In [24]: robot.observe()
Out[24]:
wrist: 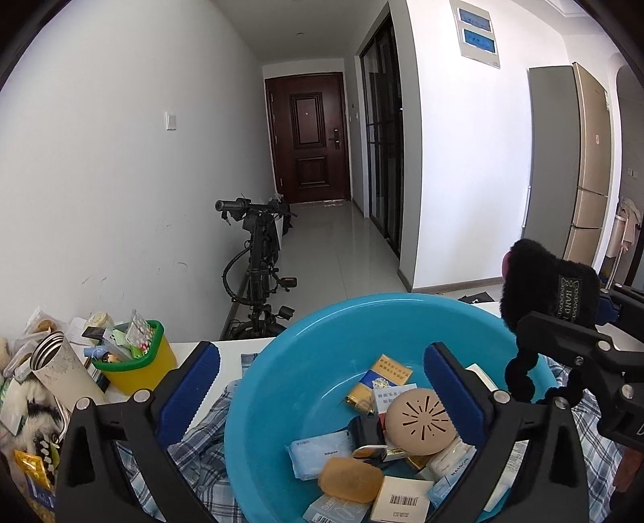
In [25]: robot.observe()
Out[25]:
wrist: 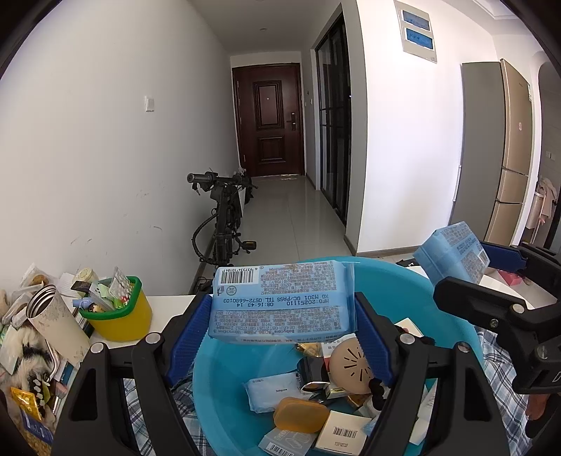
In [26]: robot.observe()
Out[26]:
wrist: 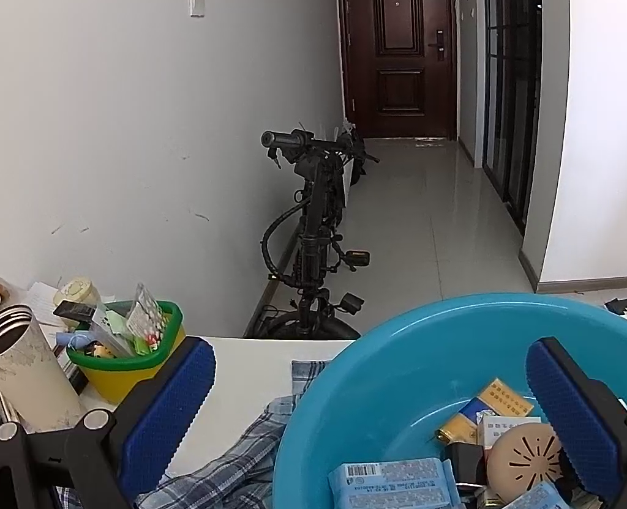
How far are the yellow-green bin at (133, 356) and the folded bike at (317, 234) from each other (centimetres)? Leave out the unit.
75.9

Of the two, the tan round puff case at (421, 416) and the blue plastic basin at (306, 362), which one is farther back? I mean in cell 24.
blue plastic basin

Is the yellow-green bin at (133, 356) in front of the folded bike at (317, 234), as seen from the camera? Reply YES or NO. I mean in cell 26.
YES

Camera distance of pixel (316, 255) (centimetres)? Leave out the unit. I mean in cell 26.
106.4

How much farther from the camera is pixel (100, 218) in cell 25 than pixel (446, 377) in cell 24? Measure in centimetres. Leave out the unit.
49.9

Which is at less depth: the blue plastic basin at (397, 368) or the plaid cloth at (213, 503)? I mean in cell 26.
plaid cloth

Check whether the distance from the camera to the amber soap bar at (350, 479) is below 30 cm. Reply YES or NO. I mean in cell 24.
YES

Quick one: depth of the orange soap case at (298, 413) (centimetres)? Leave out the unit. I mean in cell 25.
17.7

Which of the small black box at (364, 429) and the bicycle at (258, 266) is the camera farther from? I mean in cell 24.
bicycle

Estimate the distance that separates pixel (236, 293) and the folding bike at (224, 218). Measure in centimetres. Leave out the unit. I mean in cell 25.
91.4

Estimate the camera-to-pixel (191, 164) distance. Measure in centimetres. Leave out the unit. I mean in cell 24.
110.7

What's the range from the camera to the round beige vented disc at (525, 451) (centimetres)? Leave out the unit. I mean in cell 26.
22.2

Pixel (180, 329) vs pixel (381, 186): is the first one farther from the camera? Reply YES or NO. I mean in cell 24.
NO

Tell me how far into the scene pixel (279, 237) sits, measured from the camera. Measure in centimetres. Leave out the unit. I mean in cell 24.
252.6

